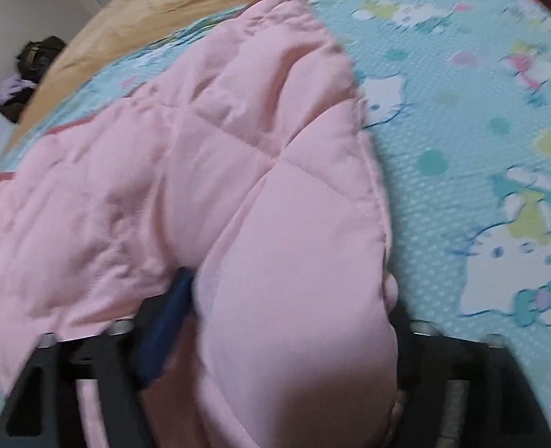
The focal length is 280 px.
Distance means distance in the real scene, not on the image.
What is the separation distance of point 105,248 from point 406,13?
366 mm

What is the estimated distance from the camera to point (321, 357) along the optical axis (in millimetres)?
67

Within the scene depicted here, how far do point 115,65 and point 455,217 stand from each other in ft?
1.857

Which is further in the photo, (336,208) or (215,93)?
(215,93)

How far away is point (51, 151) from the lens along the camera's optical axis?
0.601ft

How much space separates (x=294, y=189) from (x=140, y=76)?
39.3 centimetres

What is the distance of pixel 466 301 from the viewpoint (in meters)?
0.127

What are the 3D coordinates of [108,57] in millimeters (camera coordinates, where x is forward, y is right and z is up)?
(435, -371, 358)

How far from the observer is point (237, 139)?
0.106 meters

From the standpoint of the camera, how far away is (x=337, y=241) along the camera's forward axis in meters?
0.079

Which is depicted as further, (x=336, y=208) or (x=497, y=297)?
(x=497, y=297)

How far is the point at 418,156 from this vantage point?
169 mm

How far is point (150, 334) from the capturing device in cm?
7.3

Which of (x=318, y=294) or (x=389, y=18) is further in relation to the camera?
(x=389, y=18)

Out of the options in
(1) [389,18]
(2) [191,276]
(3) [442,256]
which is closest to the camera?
(2) [191,276]

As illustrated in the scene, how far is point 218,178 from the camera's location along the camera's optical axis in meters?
0.104

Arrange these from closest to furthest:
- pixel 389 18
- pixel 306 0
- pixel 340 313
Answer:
pixel 340 313, pixel 389 18, pixel 306 0

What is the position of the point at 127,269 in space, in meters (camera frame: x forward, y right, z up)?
(0.103, -0.063, -0.020)

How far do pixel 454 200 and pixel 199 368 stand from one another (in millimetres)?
170

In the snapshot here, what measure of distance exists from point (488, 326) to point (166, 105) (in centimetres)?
22.0

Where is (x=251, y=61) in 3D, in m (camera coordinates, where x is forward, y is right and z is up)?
(0.112, -0.011, 0.076)

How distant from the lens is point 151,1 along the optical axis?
57.5 centimetres

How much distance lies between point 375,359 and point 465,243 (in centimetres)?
11.8
